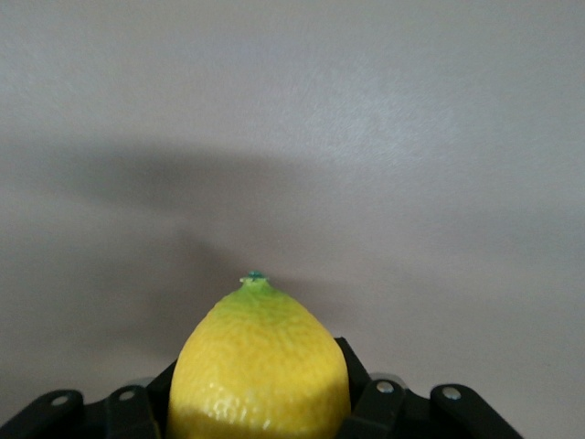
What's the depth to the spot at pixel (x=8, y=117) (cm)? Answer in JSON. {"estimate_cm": 19.7}
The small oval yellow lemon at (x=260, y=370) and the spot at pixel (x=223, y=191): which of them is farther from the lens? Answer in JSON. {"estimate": "spot at pixel (x=223, y=191)"}
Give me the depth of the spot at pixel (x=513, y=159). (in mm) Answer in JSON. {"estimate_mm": 211}
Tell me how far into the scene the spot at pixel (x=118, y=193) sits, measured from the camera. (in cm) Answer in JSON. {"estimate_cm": 20.7}
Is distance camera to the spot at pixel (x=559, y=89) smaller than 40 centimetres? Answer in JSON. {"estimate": true}
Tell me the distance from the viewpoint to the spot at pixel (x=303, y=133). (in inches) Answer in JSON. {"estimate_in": 8.0}
